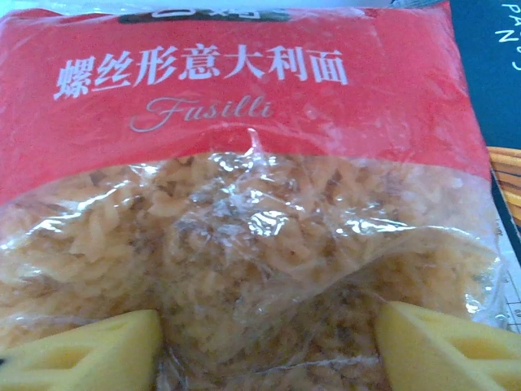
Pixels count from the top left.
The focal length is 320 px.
The red fusilli bag near (244, 163): nearer than 100 mm to the end effector's fingertips?
Answer: yes
How far away from the viewer does the dark-blue box near (488, 65) sit? Reply in plain English.
Answer: Relative to the camera, the dark-blue box near (488, 65) sits at a depth of 122 mm.
Tell me how to nudge the arm so it's aiming right at the dark-blue box near (488, 65). Reply in plain English.
Answer: The planar move that aligns the end effector with the dark-blue box near (488, 65) is 86 mm to the right and 67 mm up.
